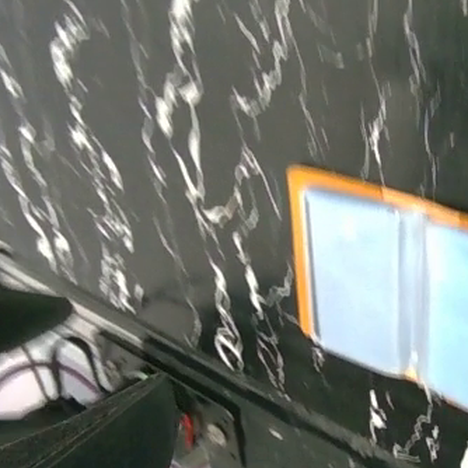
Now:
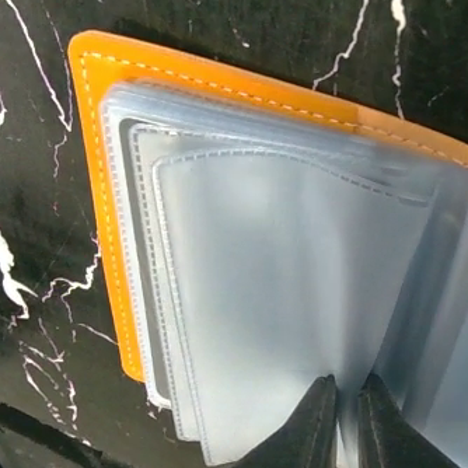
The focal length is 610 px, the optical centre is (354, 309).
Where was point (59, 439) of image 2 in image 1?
[275, 404]
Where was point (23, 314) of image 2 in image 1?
[259, 316]
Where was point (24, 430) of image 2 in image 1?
[256, 401]
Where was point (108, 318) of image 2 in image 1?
[295, 308]
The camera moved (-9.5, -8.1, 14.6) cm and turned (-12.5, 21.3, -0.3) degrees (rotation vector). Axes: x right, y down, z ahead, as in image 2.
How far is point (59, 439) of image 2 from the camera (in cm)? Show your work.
Same point in image 1: (275, 404)
Lens distortion: small
Corrected for the turn = (275, 404) rotated by (12.5, -21.3, 0.3) degrees = (22, 271)
Parallax in y = 271 - 439 = -168 px
Pixels from centre = 271 - 309 = -38 px
Depth = (focal length * move down - pixels from centre * move ahead) / parallax = (610 * (-8.1) - (-38) * 14.6) / (-168) = (-4941 - (-554.8)) / (-168) = -4386.2 / (-168) = 26.1 cm
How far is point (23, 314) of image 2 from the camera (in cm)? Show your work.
Same point in image 1: (259, 316)
Lens distortion: small
Corrected for the turn = (259, 316) rotated by (12.5, -21.3, 0.3) degrees = (-7, 169)
Parallax in y = 169 - 314 = -145 px
Pixels from centre = 169 - 309 = -140 px
Depth = (focal length * move down - pixels from centre * move ahead) / parallax = (610 * (-8.1) - (-140) * 14.6) / (-145) = (-4941 - (-2044)) / (-145) = -2897 / (-145) = 20.0 cm
